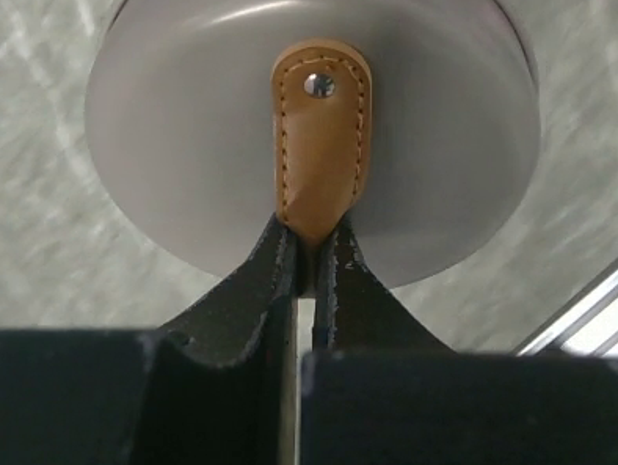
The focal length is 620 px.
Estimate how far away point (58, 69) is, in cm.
38.9
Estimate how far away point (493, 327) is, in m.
0.45
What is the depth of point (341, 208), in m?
0.13
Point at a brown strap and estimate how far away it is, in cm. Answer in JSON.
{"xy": [322, 82], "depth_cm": 11.6}
